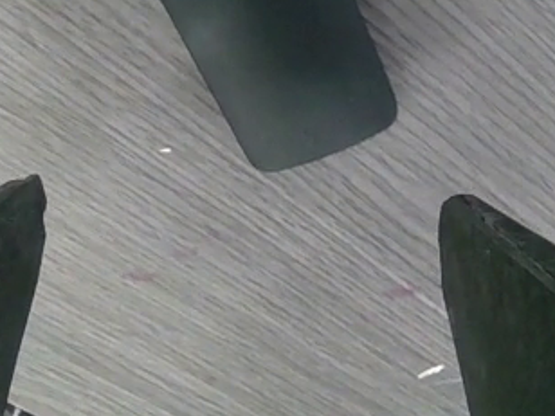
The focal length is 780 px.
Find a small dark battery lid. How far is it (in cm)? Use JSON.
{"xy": [262, 6], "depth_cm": 16.6}
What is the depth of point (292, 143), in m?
0.183
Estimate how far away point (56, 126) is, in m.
0.189
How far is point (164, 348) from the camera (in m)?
0.230
